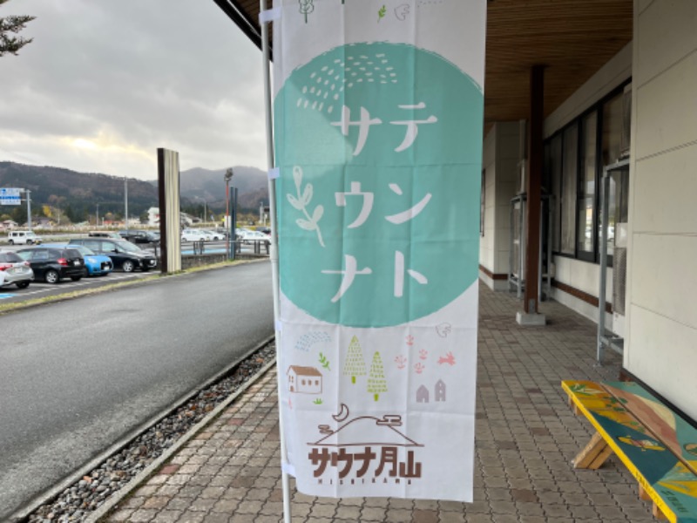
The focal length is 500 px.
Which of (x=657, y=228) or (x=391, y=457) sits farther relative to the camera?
(x=657, y=228)

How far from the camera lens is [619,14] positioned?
18.7 ft

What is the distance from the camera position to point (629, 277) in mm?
4418

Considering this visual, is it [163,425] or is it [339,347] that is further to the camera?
[163,425]

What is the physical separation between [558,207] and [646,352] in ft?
22.5

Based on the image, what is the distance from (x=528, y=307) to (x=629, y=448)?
5.79 m

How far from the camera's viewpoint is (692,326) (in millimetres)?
3350

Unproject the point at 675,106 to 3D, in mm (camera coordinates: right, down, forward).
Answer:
(2322, -1097, 3576)

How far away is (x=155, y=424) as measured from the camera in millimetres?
4672

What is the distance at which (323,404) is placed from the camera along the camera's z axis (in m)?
2.20

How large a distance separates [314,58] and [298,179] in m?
0.51

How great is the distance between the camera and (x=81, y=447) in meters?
4.18

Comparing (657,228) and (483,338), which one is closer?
(657,228)

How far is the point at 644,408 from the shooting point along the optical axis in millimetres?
3162

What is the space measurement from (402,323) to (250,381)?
3873 mm

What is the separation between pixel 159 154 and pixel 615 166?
18449mm

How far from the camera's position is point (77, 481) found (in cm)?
360

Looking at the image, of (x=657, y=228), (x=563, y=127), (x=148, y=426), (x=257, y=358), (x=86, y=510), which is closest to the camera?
(x=86, y=510)

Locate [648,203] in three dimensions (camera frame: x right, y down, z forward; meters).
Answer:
(2.39, -0.46, 4.02)

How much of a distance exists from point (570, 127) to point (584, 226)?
86.0 inches

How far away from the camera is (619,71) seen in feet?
22.6

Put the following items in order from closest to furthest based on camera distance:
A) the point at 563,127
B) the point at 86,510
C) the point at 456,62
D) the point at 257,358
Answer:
1. the point at 456,62
2. the point at 86,510
3. the point at 257,358
4. the point at 563,127

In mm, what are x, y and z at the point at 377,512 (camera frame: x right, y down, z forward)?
(170, 1464, 2936)
